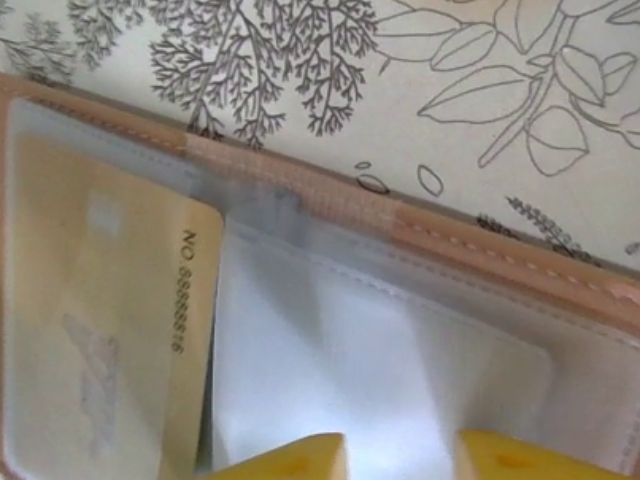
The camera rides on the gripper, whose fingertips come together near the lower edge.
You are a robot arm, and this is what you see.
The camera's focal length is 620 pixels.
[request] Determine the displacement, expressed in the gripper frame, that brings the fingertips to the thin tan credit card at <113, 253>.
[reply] About 5.6 centimeters left, 1.5 centimeters up and 3.9 centimeters forward.
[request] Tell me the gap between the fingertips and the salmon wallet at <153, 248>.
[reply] That's about 6.0 centimeters.
